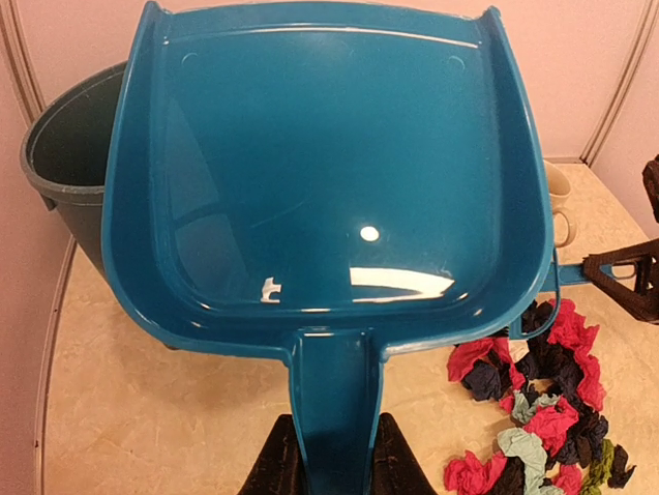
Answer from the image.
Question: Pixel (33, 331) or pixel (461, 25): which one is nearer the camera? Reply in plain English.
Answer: Of pixel (33, 331) and pixel (461, 25), the one in front from the camera's view is pixel (461, 25).

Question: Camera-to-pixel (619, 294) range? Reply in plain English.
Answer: Seen from the camera, pixel (619, 294) lies at a depth of 23.1 centimetres.

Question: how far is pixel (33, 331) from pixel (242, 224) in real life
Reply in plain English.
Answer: The direct distance between pixel (242, 224) and pixel (33, 331) works out to 47.9 centimetres.

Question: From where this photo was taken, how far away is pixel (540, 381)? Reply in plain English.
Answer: The range from the camera to pixel (540, 381) is 38.9 centimetres.

